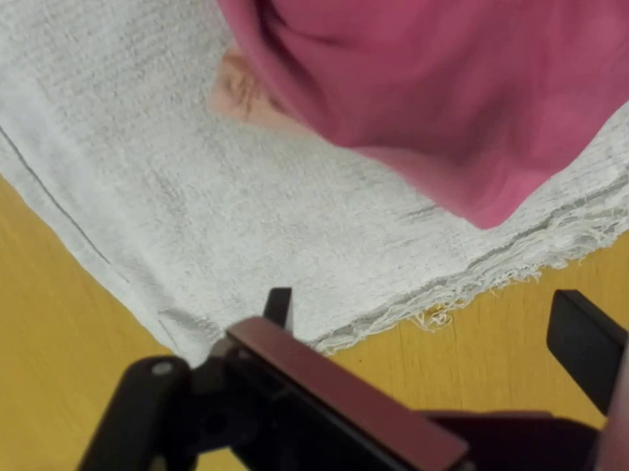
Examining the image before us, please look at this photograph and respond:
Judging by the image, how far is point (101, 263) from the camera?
0.987ft

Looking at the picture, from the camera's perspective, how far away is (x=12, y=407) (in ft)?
1.17

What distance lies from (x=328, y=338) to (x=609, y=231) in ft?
0.62

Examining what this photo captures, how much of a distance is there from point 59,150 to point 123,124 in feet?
0.13

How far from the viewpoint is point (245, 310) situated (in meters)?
0.32

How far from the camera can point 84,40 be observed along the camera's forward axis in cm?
24.1

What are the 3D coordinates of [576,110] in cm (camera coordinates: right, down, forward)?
(9.8, -4.7, 17.6)

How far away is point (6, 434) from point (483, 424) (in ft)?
1.31

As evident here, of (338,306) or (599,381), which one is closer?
(599,381)

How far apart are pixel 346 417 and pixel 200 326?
254 millimetres

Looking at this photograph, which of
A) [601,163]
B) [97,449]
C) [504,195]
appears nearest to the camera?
[97,449]

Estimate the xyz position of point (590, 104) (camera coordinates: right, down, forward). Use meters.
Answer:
(0.102, -0.048, 0.173)

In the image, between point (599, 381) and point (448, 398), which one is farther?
point (448, 398)

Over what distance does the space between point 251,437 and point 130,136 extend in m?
0.20

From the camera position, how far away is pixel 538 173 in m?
0.20

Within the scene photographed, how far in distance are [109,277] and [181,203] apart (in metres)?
0.07

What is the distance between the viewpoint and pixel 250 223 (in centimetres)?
28.7

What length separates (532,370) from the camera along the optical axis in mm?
341

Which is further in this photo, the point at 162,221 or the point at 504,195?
the point at 162,221

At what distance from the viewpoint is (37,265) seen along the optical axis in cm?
30.3

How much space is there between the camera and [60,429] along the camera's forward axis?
0.37m

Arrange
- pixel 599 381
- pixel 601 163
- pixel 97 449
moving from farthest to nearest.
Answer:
pixel 601 163 > pixel 599 381 > pixel 97 449

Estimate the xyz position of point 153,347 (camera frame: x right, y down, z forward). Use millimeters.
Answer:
(-109, 77, 331)
